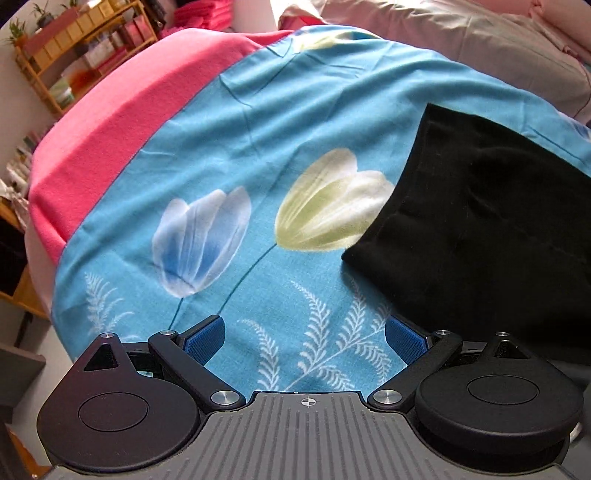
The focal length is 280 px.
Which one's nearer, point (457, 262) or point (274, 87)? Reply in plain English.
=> Out of point (457, 262) and point (274, 87), closest to the camera is point (457, 262).
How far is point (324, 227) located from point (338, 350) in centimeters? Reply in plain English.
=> Measured point to point, point (324, 227) and point (338, 350) are 10.5 centimetres apart.
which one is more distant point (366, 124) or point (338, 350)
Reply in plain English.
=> Checking point (366, 124) against point (338, 350), the farther from the camera turns out to be point (366, 124).
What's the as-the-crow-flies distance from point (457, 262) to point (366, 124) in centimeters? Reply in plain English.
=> The distance of point (457, 262) from point (366, 124) is about 18.2 centimetres.
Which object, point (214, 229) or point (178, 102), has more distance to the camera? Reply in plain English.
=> Of point (214, 229) and point (178, 102), the one with the larger depth is point (178, 102).
